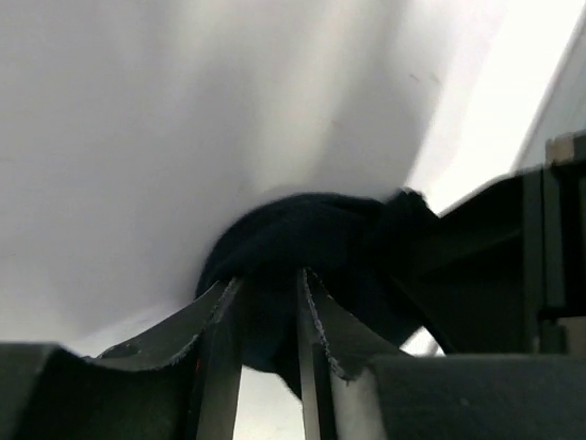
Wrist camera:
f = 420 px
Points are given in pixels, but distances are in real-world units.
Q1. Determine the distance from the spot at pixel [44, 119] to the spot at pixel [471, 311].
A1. Approx. 13.4 centimetres.

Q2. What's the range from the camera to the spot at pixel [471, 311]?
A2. Approx. 13.4 centimetres.

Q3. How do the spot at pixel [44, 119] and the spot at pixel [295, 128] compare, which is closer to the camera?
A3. The spot at pixel [44, 119].

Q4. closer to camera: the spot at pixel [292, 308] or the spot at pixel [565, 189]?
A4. The spot at pixel [565, 189].

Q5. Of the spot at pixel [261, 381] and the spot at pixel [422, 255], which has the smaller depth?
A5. The spot at pixel [422, 255].

